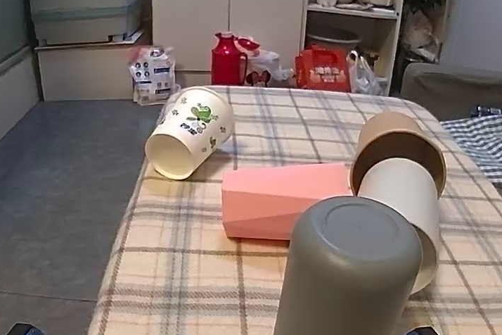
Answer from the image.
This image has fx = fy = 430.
Q1. If this photo were flipped top-to-bottom, on which side would the brown cup at x=388, y=133 appear, right or left?
A1. Right.

Q2. The brown cup at x=388, y=133 would end up on which side, left or right, if the picture were turned through 360°?
A2. Right.

